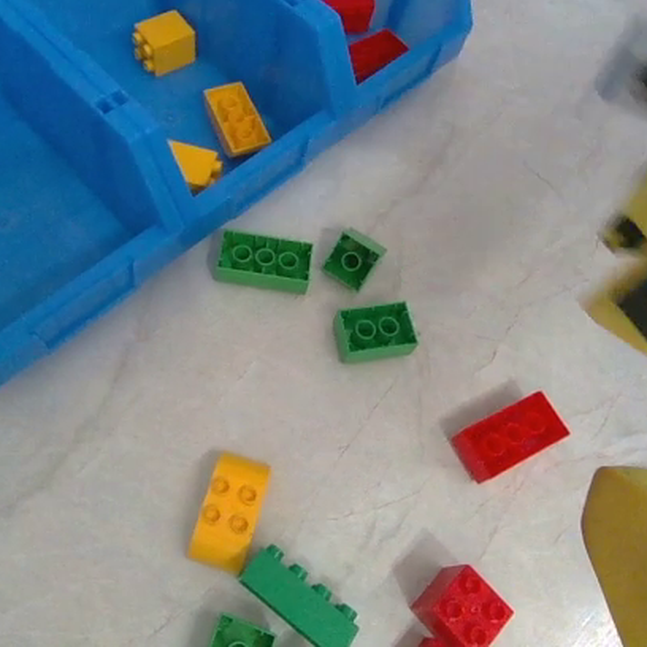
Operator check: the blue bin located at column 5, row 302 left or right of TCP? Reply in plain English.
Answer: In the photo, the blue bin located at column 5, row 302 is found to the left of the gripper.
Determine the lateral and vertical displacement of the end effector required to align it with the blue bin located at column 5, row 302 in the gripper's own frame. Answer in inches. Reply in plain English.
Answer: Aligning the claw with the blue bin located at column 5, row 302 in the gripper's frame takes 7 inches left and 5 inches down.
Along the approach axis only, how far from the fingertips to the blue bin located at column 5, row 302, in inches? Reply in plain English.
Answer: Ignoring sideways offset, the blue bin located at column 5, row 302 is ahead of the fingertips along the gripper's pointing direction by 12 inches.
